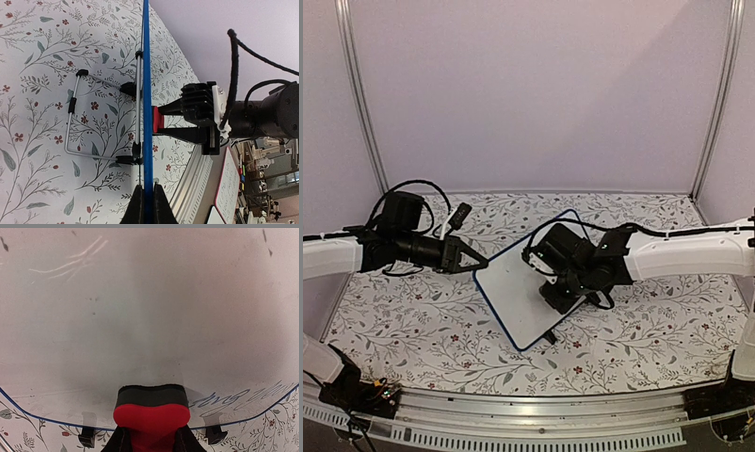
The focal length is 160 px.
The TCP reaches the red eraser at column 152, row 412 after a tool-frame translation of 1 mm left, 27 mm up and 14 mm back.
